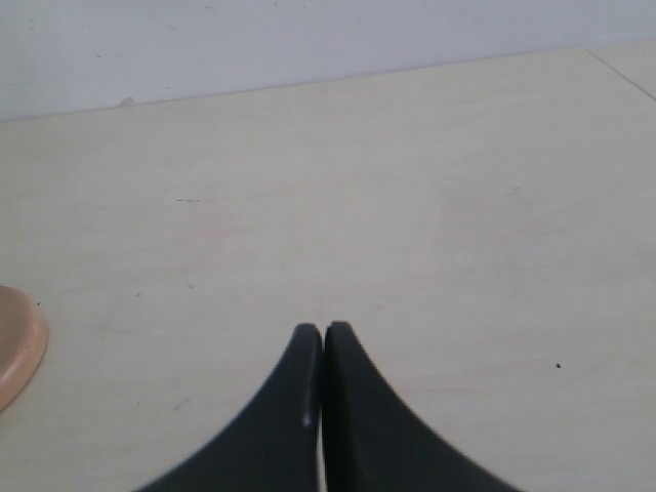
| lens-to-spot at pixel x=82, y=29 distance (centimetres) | 59 |
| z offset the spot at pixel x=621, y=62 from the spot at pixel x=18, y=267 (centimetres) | 19 |
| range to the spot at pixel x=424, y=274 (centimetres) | 36 |
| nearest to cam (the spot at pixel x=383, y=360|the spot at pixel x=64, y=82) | spot at pixel x=383, y=360 |
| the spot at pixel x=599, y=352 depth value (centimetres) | 29 |
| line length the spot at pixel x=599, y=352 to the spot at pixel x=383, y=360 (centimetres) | 12 |
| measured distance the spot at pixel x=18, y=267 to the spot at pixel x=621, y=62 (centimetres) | 67 |
